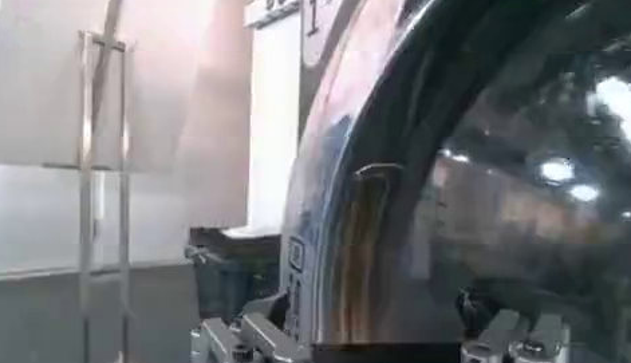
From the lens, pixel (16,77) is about 3.7 feet away.
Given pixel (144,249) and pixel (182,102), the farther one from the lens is pixel (144,249).
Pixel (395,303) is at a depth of 1.0 feet.
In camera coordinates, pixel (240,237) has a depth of 5.4 feet.
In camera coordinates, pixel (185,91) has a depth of 5.2 feet.
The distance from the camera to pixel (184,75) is 5.1 feet.
